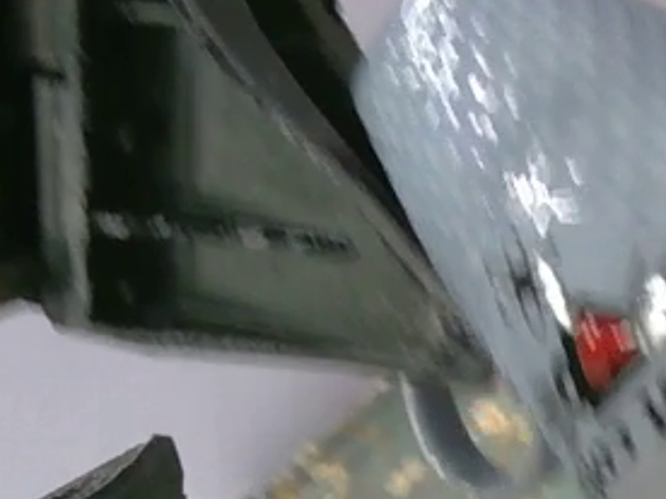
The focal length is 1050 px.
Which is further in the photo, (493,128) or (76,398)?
(76,398)

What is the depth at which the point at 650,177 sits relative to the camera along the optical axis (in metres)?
0.14

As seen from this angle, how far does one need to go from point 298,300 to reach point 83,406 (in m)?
0.45

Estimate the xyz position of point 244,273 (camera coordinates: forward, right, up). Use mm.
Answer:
(204, -16, -5)

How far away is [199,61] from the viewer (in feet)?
0.64

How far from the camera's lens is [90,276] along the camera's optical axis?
7.98 inches

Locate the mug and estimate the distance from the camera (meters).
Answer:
(616, 232), 0.140 meters

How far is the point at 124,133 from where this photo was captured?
20.2 centimetres

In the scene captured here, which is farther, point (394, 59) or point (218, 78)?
point (218, 78)

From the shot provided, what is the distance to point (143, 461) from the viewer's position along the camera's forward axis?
136 millimetres

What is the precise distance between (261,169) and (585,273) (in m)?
0.07

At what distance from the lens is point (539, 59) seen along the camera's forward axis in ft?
0.51

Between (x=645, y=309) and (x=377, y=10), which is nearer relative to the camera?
(x=645, y=309)

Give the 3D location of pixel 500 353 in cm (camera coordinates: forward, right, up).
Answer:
(15.9, 2.6, -1.6)

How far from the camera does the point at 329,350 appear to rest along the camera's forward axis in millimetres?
201

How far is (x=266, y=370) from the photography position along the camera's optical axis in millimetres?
626

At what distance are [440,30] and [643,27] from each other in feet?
0.10
